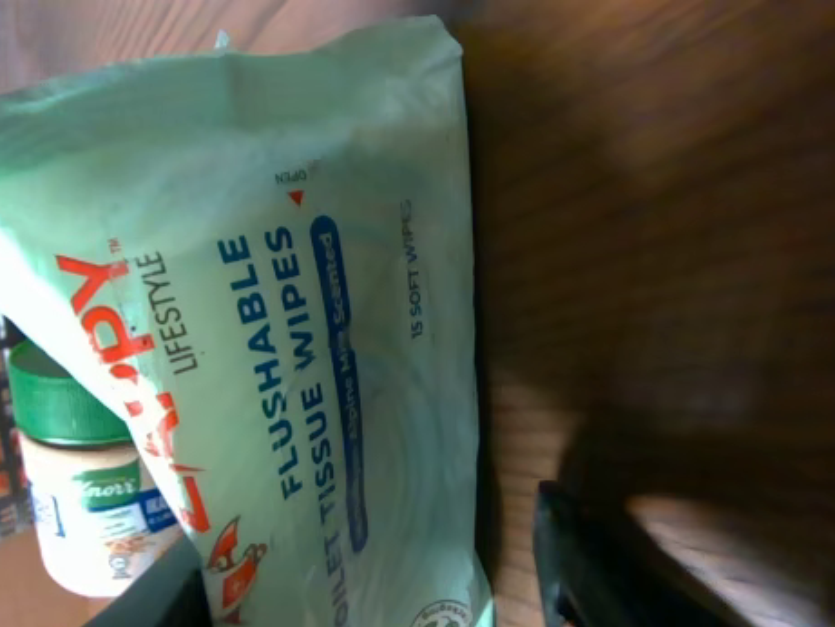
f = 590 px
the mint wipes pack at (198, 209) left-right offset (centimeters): left: 2.1
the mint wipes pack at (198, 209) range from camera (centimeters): 6.9
